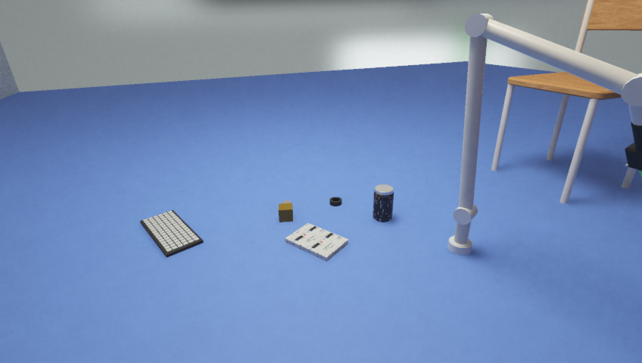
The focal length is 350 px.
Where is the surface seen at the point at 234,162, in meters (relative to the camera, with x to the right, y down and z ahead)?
(-0.493, -0.110, 1.967)

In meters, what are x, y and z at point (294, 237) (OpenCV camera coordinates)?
(-0.095, 0.200, 1.225)

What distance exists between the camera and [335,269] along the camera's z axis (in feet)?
3.568

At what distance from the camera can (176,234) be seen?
126.0 centimetres

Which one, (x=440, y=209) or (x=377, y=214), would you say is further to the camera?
(x=440, y=209)

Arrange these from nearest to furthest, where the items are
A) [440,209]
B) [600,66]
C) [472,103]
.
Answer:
[600,66] < [472,103] < [440,209]

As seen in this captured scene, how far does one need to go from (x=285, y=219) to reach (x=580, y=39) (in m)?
1.614

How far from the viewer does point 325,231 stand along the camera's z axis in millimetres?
1256

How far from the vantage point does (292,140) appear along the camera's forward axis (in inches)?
91.13

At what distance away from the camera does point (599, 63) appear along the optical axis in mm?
715

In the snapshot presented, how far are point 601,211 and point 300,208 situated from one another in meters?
1.205

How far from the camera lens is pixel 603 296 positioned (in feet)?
3.142

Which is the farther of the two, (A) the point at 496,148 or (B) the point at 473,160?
(A) the point at 496,148

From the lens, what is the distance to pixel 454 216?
1106 mm

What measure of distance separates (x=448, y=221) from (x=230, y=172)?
1.114m

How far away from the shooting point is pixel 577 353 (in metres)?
0.796

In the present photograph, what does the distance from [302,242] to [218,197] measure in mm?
558
